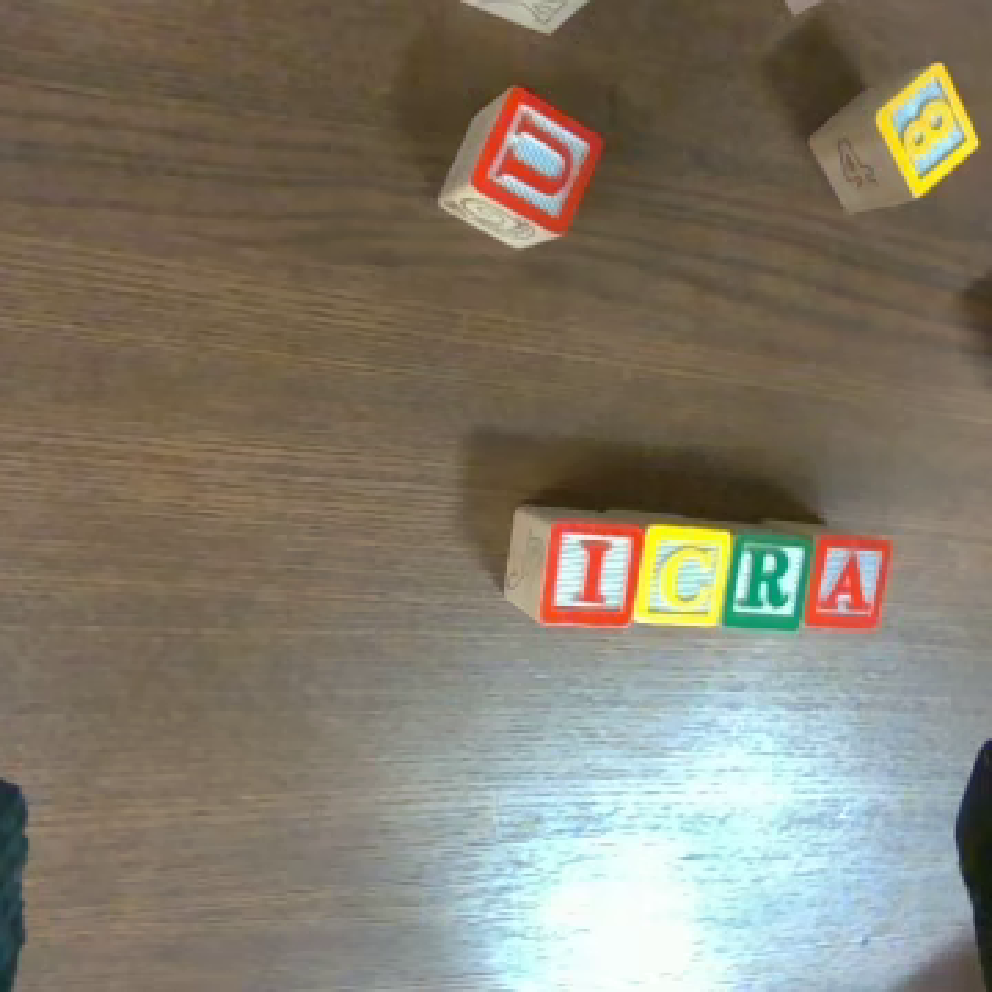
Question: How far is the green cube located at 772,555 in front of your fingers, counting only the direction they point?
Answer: 17.1cm

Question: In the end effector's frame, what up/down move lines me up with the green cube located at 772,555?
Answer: 6.6cm down

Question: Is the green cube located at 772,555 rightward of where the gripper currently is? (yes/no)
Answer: yes

